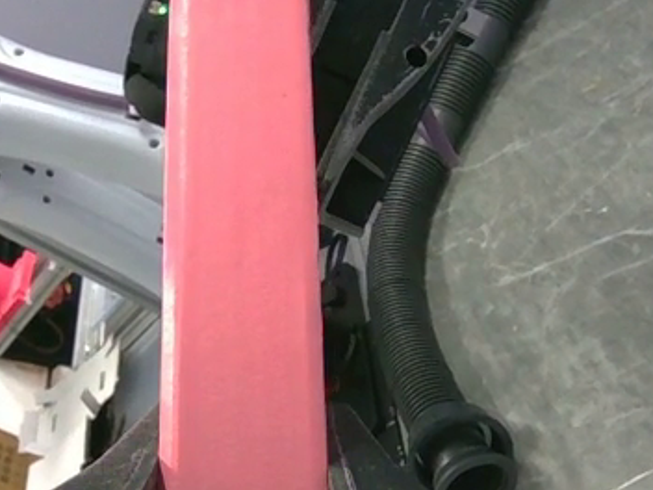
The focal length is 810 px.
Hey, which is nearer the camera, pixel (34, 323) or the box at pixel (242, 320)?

the box at pixel (242, 320)

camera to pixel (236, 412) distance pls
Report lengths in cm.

~10.9cm

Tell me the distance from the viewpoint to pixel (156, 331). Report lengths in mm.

~1013mm

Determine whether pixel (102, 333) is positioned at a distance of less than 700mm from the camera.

no

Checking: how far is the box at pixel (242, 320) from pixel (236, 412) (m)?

~0.014m

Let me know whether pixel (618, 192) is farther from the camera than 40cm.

yes

